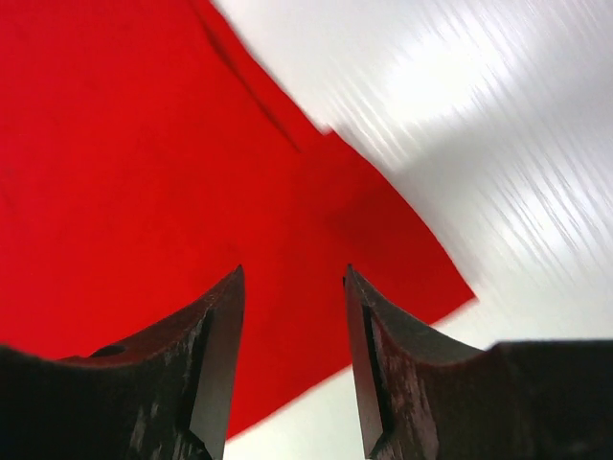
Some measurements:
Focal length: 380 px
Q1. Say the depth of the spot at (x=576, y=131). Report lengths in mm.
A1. 163 millimeters.

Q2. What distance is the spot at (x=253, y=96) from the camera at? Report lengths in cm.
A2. 20 centimeters.

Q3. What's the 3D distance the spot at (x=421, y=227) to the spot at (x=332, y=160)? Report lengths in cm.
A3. 6 centimeters.

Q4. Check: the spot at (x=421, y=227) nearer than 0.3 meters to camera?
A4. Yes.

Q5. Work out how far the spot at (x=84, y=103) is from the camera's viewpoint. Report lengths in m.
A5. 0.23 meters.

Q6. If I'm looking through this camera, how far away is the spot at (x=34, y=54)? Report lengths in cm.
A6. 23 centimeters.

